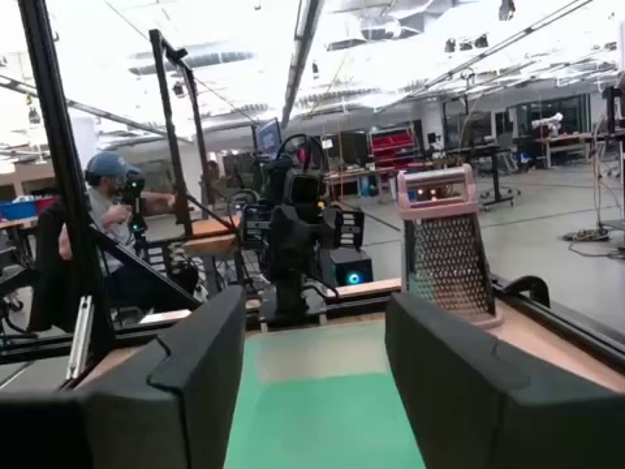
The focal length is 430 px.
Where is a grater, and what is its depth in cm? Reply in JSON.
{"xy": [444, 259], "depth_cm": 64.7}
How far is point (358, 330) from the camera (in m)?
0.695
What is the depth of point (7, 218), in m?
4.447
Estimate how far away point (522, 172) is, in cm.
613.7
